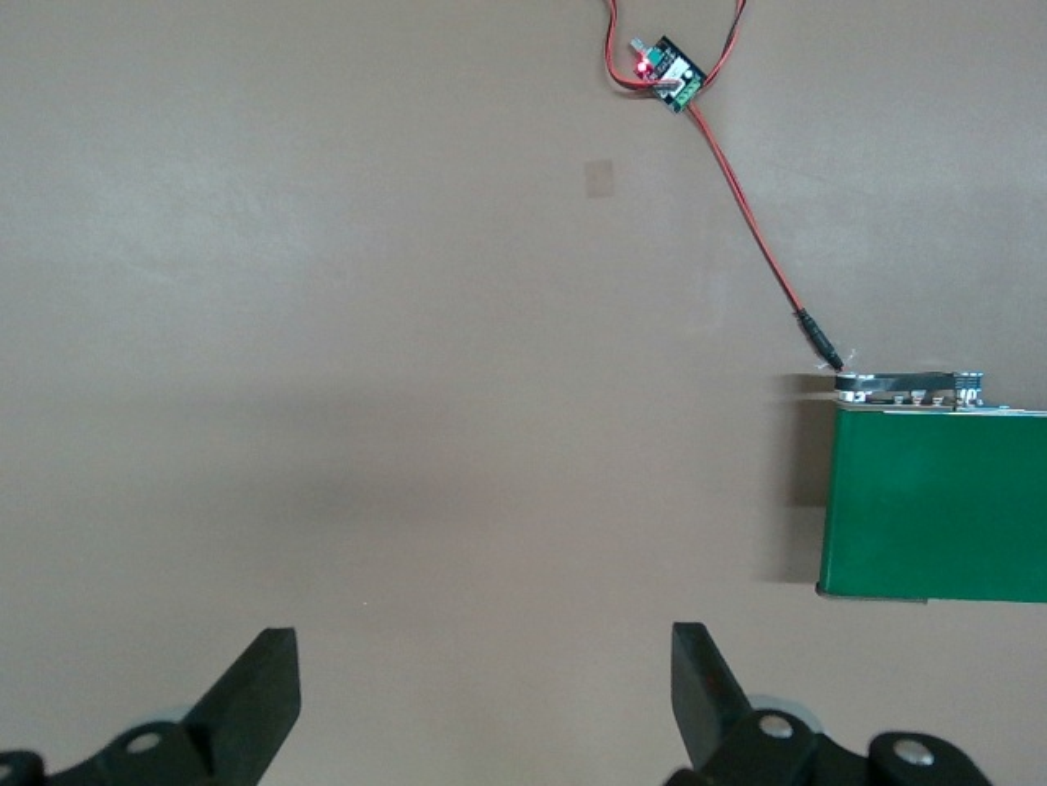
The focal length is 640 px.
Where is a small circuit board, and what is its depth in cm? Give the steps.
Position in the image: (660, 64)
Endpoints: (635, 40), (692, 97)
Size in pixels = sqrt((692 - 635)**2 + (97 - 40)**2) = 81 px
Real size ~ 6.4 cm
Distance = focal length * real size / size in pixels = 640 * 6.4 / 81 = 50.6 cm
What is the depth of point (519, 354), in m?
0.55
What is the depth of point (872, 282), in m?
0.52
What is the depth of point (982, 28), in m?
0.48
